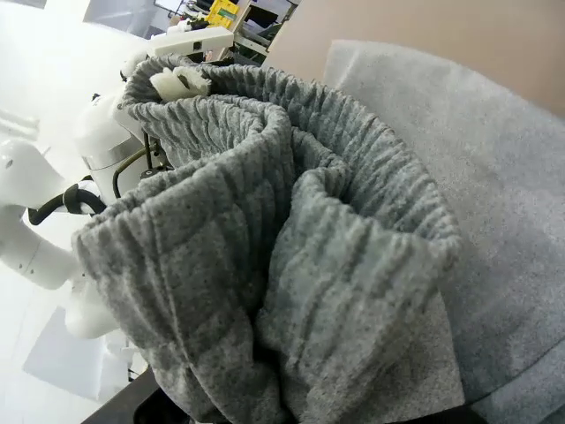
Question: What's the z-distance of pixel (345, 75) from the camera (inches)? Answer in JSON.
Answer: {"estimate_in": 11.7}

Question: Which one's nearer, pixel (522, 47) or pixel (533, 306)? Answer in JSON.
Answer: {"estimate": "pixel (533, 306)"}

Question: How far into the scene is pixel (404, 21), counting from the camera (inches)? Answer in JSON.
Answer: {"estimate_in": 9.1}

Question: closer one? pixel (502, 17) / pixel (64, 59)
Answer in JSON.
Answer: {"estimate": "pixel (502, 17)"}

Question: Depth of pixel (322, 83) from the viewer (inches)? Answer in JSON.
Answer: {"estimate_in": 13.4}

Question: dist pixel (404, 21) to pixel (345, 75) (inches)? Answer in JSON.
Answer: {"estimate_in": 3.4}

